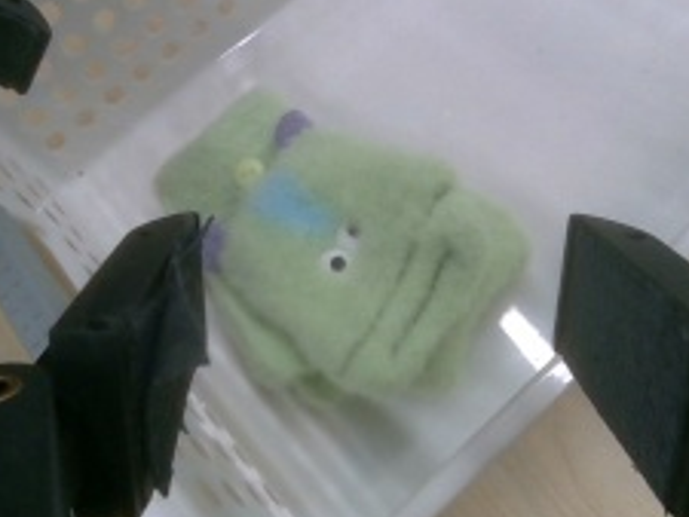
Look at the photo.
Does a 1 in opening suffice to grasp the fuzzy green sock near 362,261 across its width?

no

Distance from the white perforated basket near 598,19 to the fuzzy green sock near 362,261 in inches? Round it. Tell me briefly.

~6 in

